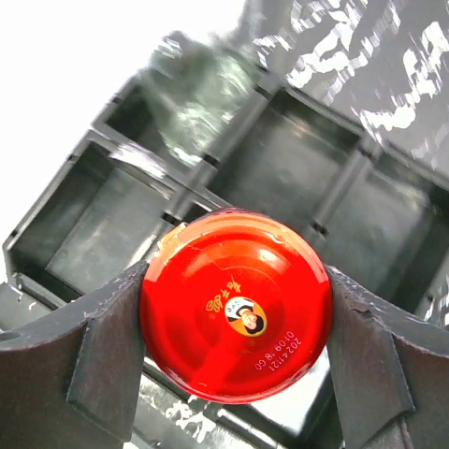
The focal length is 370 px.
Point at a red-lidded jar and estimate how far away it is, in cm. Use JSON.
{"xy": [237, 312], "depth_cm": 11.8}
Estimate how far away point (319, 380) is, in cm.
38.7
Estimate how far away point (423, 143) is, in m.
0.437
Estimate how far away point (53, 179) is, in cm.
34.9
